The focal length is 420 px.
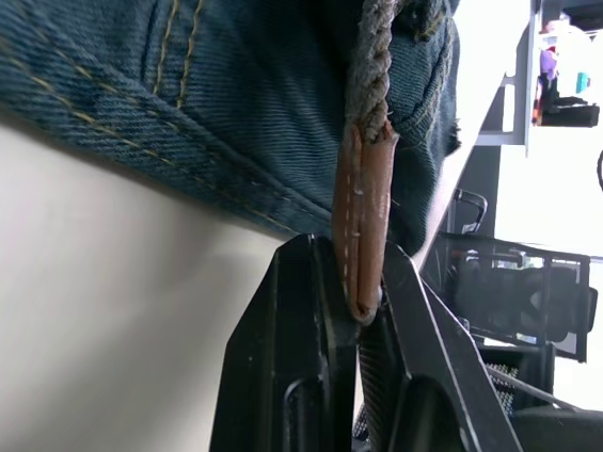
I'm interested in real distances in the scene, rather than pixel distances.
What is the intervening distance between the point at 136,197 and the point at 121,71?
27 millimetres

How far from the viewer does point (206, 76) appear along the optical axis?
0.092 m

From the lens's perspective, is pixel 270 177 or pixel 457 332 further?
pixel 270 177

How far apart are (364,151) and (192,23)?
51 mm

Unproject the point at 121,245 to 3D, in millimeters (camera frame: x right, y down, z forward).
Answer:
(-38, 4, 90)

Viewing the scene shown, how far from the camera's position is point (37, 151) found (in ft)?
0.247

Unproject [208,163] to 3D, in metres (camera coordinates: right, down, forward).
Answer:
(-0.021, -0.014, 0.097)

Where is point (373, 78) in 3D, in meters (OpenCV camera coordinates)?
(0.011, -0.023, 0.065)

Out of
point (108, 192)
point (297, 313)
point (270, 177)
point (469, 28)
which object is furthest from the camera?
point (469, 28)

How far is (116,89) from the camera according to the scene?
0.076m

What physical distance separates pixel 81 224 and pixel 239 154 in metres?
0.038

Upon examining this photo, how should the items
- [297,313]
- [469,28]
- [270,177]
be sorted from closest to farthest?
[297,313] → [270,177] → [469,28]

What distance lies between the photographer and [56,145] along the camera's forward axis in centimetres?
7.8

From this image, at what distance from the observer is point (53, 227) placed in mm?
80

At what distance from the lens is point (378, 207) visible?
2.47 inches

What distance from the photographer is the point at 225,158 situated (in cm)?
9.9

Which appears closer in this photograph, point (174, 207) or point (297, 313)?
point (297, 313)

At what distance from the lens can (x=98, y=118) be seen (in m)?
0.076

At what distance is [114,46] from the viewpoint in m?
0.075

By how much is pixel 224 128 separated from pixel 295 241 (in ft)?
0.119

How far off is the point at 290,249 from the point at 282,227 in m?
0.053

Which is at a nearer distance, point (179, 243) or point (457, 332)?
point (457, 332)

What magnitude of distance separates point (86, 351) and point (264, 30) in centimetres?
8.3
